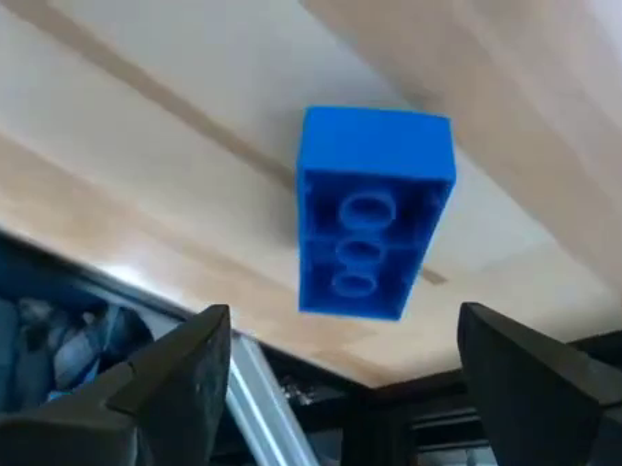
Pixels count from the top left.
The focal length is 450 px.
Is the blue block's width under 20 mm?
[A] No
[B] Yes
A
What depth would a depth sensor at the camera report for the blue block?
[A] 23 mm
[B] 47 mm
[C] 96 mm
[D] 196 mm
C
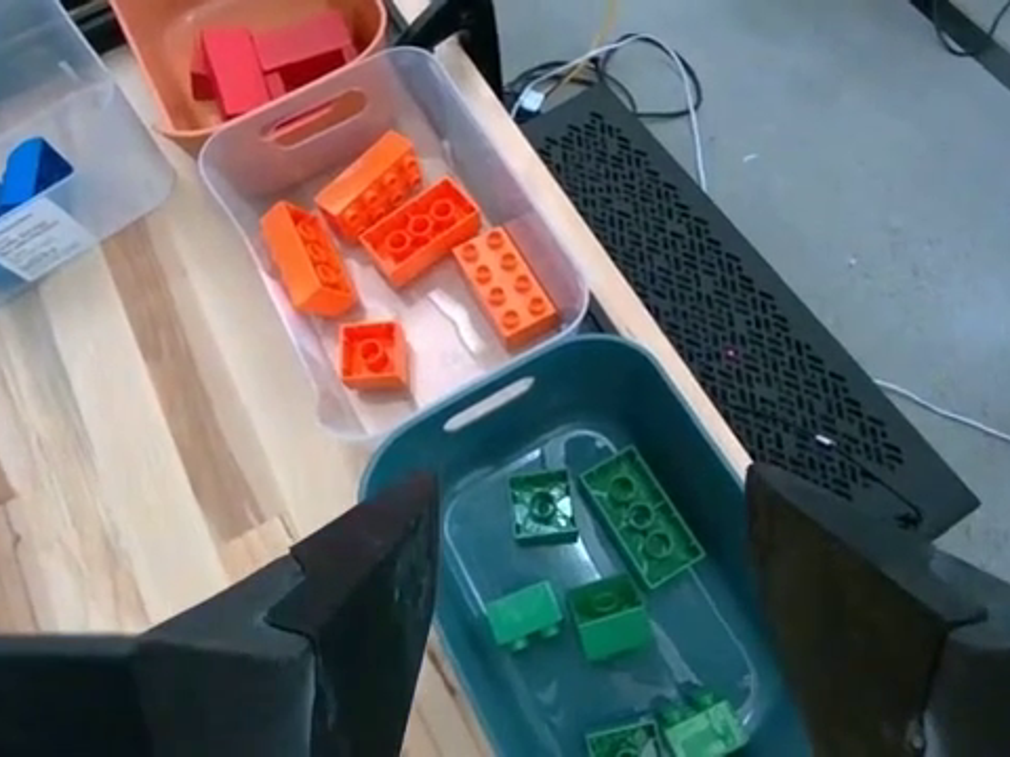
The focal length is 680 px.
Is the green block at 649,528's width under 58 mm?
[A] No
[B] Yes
B
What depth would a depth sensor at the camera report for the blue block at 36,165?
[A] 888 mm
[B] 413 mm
B
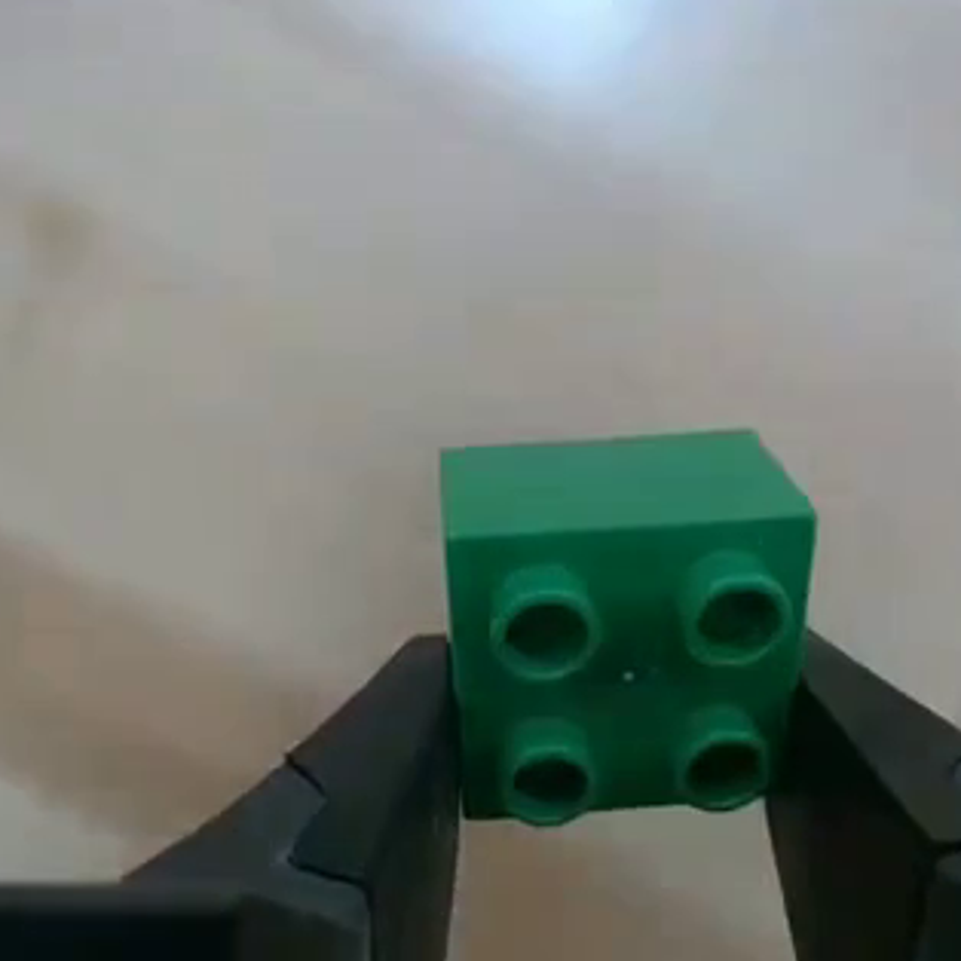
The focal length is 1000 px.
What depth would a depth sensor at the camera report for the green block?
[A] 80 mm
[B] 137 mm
A
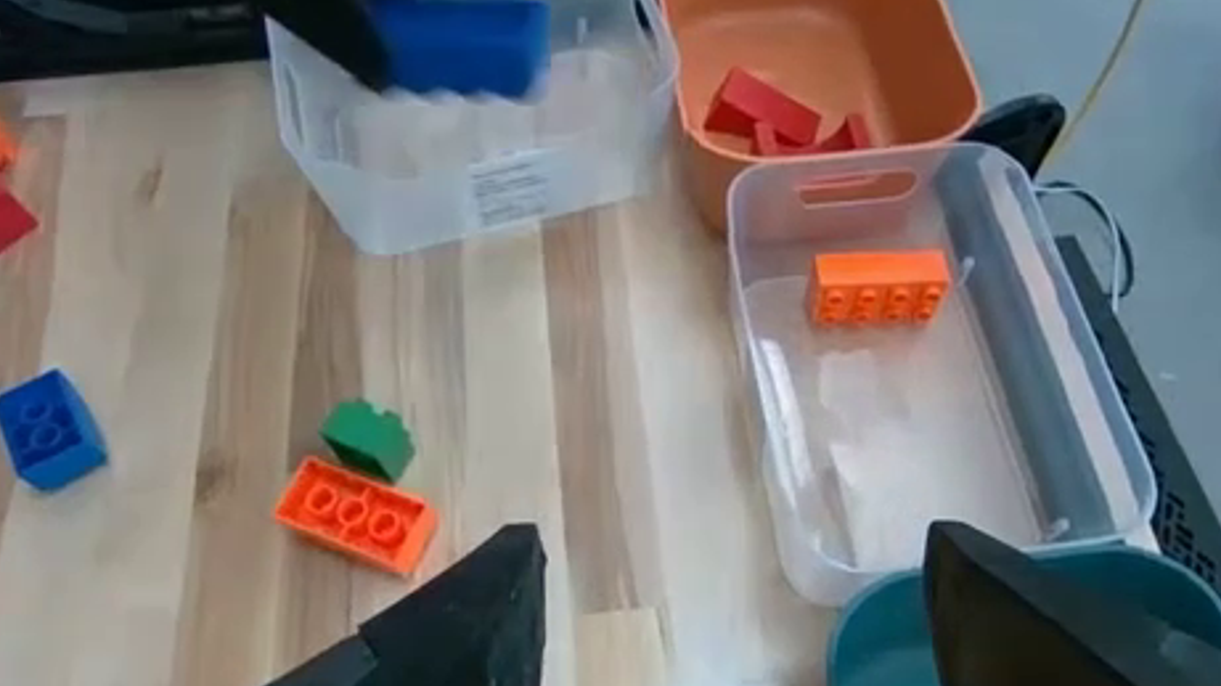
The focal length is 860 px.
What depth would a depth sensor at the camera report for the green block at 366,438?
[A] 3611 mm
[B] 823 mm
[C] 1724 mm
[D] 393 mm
D
